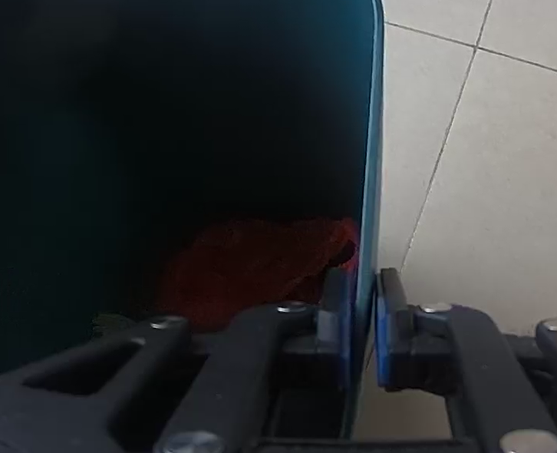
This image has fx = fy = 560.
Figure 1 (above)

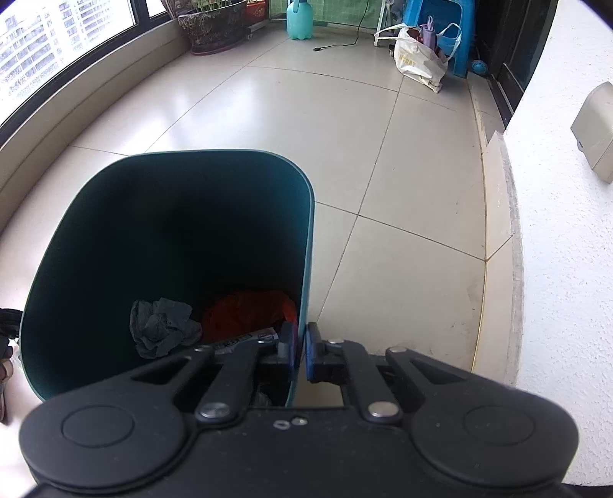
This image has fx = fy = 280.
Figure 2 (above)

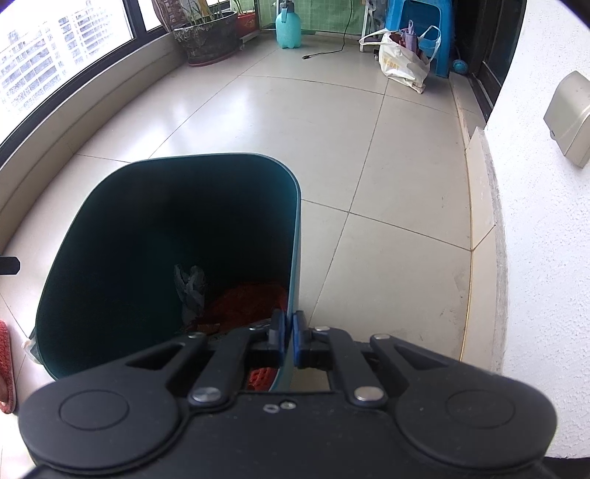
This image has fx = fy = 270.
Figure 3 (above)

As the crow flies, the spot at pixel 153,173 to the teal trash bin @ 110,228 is 6.9 centimetres.
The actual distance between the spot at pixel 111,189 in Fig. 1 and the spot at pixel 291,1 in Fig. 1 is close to 17.7 centimetres.
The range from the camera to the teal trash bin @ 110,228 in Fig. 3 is 22.4 centimetres.
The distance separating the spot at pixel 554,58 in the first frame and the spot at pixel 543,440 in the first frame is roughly 49.3 centimetres.
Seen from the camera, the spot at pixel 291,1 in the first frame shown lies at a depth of 19.0 centimetres.
